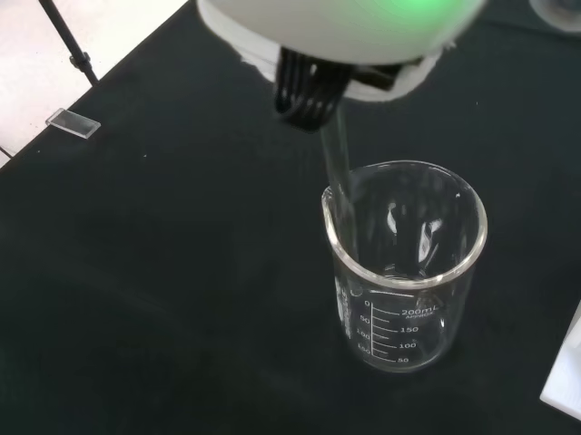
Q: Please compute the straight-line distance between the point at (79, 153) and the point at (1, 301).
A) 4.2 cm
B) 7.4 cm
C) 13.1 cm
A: C
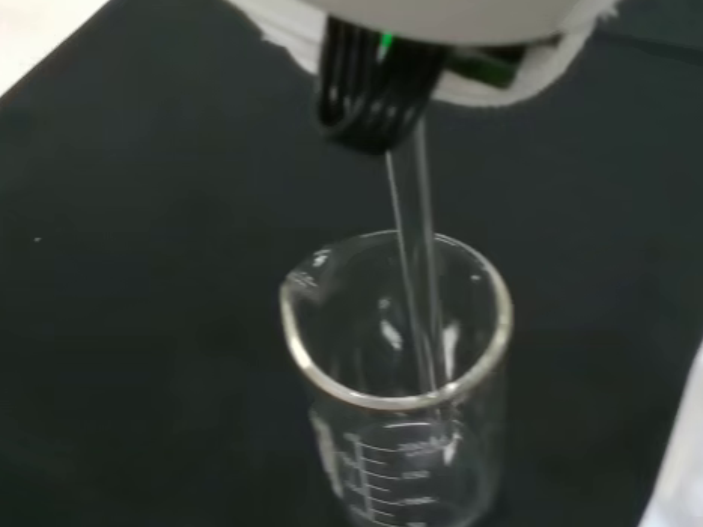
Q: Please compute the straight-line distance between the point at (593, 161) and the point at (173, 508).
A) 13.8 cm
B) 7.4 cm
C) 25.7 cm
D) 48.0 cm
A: C
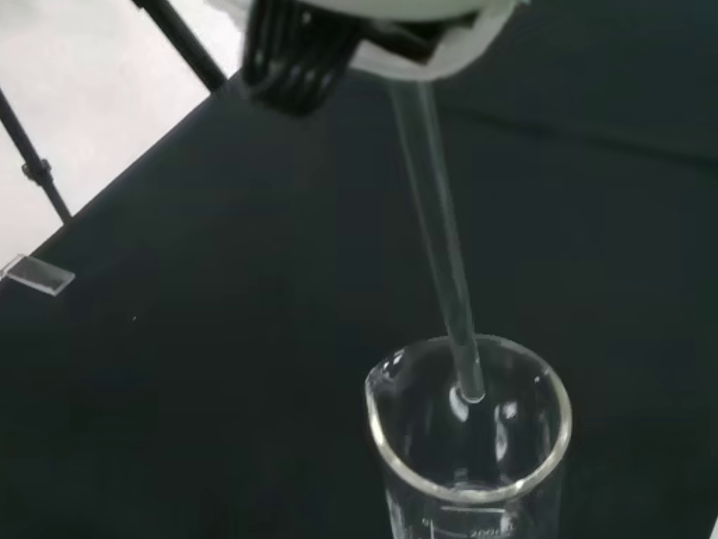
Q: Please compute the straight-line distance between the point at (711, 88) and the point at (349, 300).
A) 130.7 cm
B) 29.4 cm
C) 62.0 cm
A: B
